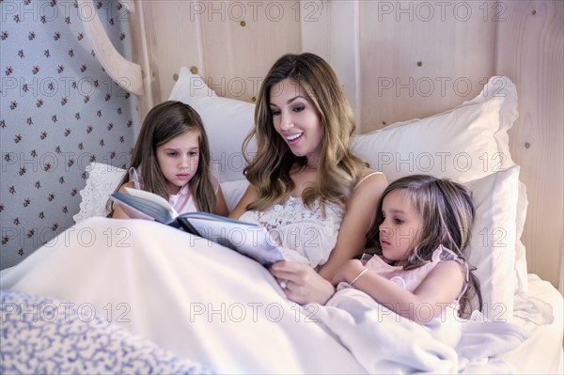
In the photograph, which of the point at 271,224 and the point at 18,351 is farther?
the point at 271,224

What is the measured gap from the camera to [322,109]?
1349 millimetres

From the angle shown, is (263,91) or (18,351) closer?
(18,351)

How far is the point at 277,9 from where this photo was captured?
65.7 inches

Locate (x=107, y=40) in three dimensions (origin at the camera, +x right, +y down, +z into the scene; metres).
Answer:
(-0.55, -0.46, 1.78)

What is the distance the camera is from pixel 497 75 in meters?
1.38

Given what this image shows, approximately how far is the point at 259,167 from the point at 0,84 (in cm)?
83

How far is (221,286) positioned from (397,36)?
89 centimetres

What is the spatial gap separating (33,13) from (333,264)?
1.19m

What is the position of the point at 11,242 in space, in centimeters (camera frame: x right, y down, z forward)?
(-83, 17, 172)

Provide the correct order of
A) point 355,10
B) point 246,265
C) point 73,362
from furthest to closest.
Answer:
point 355,10
point 246,265
point 73,362

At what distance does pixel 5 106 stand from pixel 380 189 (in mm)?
1137

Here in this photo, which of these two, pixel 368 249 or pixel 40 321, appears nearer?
pixel 40 321

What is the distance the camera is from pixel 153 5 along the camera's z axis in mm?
1864

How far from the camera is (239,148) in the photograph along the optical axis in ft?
5.30

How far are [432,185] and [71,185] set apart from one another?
1.23m

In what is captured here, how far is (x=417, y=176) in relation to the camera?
3.94 ft

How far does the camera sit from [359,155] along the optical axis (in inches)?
56.6

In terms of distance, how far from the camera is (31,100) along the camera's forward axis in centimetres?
172

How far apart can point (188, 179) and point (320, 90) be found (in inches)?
17.7

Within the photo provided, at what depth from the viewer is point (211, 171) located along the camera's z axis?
5.30 ft

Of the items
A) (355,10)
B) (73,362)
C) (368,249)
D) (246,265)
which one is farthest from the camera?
(355,10)

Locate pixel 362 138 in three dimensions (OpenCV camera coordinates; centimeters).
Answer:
(21, -13, 146)
